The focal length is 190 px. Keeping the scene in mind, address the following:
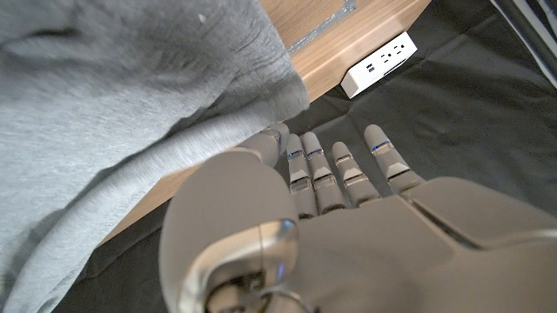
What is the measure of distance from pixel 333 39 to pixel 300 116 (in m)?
0.238

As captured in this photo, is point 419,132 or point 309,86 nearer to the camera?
point 309,86

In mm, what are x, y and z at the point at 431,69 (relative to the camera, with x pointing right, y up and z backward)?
(363, 212, -460)

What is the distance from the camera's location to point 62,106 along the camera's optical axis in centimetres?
11.7

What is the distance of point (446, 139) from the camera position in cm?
44.3

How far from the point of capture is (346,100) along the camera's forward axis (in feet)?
1.593

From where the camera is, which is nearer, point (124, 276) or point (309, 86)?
point (309, 86)

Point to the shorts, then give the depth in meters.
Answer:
(114, 103), 0.122 meters

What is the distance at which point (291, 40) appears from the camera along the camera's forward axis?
210 millimetres

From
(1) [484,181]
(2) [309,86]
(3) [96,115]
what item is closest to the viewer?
(3) [96,115]

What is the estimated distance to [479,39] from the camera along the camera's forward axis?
44.3 centimetres

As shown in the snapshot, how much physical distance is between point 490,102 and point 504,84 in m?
0.046

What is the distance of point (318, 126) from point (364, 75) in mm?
141

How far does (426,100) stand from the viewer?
1.499 ft

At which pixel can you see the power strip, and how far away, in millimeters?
(378, 64), 407 millimeters

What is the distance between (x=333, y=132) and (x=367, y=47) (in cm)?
17.7

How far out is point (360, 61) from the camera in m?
0.416

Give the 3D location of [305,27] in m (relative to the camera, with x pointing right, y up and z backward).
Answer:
(0.027, 0.134, -0.203)

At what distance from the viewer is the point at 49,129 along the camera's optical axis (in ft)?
0.388
